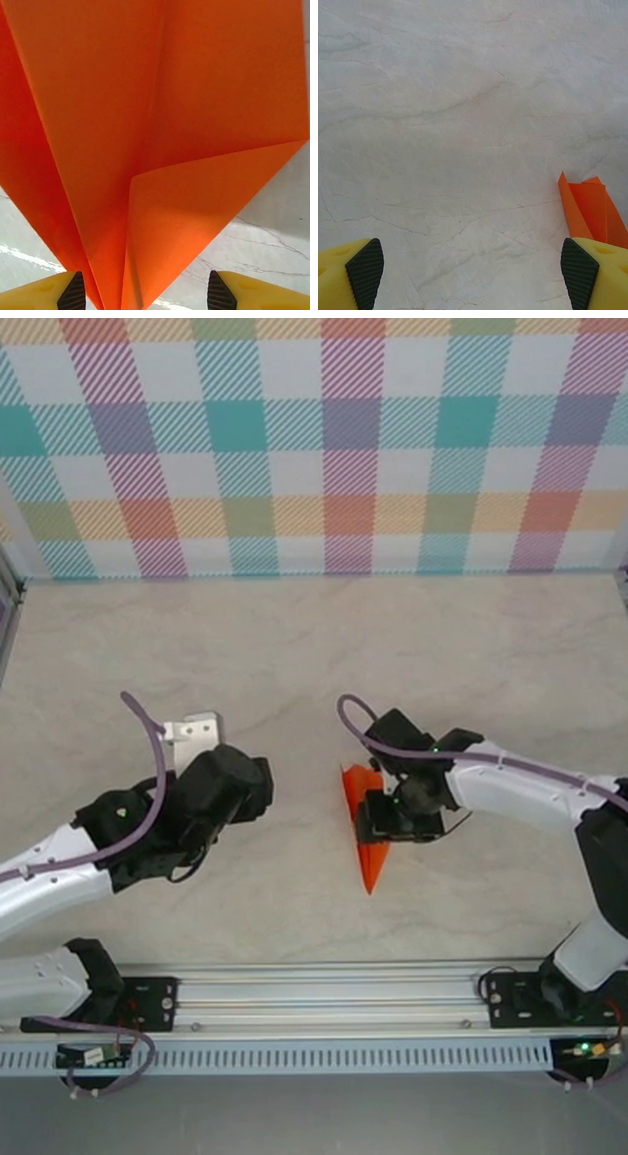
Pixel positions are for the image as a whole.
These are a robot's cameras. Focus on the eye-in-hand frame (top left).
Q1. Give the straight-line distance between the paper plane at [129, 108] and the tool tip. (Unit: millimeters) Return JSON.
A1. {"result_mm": 57}

